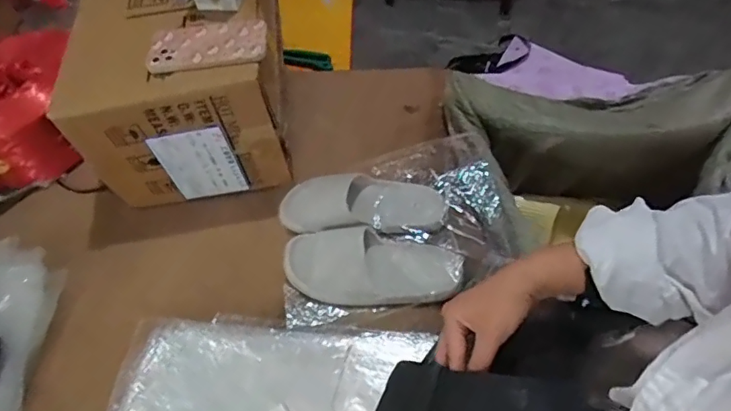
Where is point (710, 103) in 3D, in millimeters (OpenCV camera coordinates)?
(573, -170, 850)

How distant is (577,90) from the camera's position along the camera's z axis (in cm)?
103.5

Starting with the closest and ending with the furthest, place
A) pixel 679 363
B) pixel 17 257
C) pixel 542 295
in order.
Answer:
pixel 679 363
pixel 542 295
pixel 17 257

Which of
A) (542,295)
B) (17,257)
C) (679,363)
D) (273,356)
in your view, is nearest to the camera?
(679,363)

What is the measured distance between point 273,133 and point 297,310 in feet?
0.836

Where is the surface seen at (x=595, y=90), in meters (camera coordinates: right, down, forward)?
(0.463, -0.231, 1.031)

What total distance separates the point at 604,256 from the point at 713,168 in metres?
0.480

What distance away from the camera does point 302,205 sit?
77.2 cm

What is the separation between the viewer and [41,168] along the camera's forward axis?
875 millimetres

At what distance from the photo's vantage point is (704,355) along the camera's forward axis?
243 mm

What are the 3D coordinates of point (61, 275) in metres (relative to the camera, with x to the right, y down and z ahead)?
(-0.430, 0.100, 0.724)

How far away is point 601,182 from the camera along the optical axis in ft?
2.697

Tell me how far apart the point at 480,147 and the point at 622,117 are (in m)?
0.250

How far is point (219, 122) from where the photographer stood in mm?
704

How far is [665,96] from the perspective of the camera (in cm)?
84.6

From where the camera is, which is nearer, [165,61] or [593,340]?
[593,340]

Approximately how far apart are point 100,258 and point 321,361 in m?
0.360

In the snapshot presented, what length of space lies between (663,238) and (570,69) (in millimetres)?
710

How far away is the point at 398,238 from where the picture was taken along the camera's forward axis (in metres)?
0.738

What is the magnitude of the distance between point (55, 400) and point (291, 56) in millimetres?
679

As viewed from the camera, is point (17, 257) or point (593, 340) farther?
point (17, 257)

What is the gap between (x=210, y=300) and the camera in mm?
761
